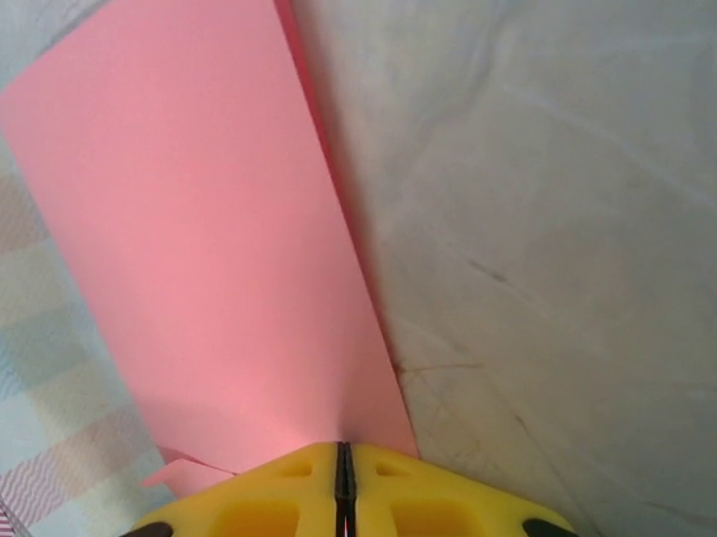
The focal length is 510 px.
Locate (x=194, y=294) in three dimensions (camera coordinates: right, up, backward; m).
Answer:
(-0.035, -0.005, -0.106)

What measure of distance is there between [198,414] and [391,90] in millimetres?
99

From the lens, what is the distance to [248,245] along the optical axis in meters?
0.087

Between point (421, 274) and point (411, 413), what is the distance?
0.080ft

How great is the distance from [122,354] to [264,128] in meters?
0.102

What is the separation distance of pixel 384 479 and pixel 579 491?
26 millimetres

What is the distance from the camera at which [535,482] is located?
69 mm

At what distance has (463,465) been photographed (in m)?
0.076

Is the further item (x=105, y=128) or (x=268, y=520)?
(x=105, y=128)

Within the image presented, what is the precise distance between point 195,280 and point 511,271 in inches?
2.65

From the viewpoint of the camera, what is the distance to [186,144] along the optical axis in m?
0.087

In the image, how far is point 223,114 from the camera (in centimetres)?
7.9

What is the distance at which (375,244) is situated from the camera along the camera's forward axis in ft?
0.235

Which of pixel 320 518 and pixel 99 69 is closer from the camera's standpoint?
pixel 320 518

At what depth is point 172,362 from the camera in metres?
0.125

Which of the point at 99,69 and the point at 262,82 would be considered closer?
the point at 262,82

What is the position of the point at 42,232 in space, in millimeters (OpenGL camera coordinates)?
(-99, 11, -154)

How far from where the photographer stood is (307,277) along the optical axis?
0.266 feet

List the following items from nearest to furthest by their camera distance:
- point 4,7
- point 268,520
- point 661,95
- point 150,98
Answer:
1. point 661,95
2. point 268,520
3. point 150,98
4. point 4,7

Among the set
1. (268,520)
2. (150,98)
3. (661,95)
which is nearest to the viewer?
(661,95)

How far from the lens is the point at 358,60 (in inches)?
2.47

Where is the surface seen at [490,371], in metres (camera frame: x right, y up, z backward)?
(0.017, -0.014, -0.067)

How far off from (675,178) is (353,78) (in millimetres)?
38
